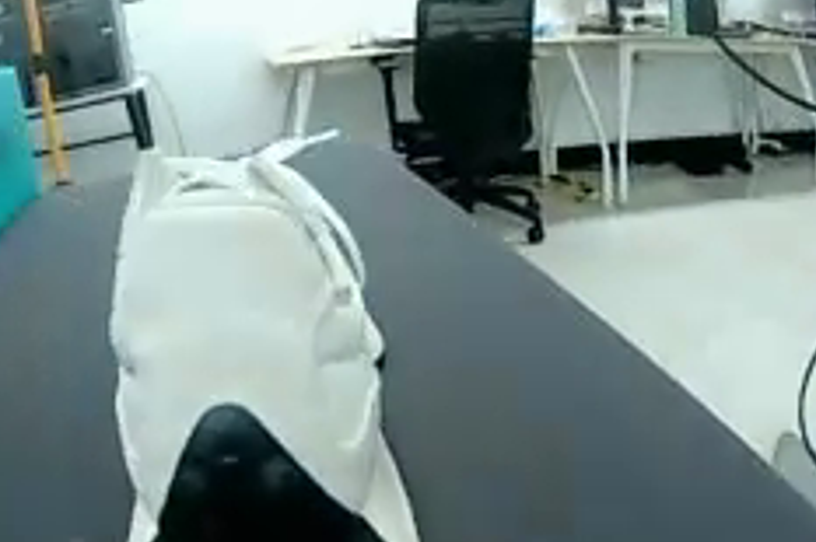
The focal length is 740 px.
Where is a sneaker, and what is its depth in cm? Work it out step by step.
Pixel: (274, 526)
Endpoints: (116, 399), (378, 388)
Apparent span = sqrt((378 - 116)**2 + (399 - 388)**2) = 262 px
Physical span ~ 6.7 cm
Distance from the camera = focal length * physical span / apparent span = 740 * 6.7 / 262 = 18.9 cm
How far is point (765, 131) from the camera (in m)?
3.580
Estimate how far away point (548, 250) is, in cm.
261.4
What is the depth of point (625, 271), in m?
2.375
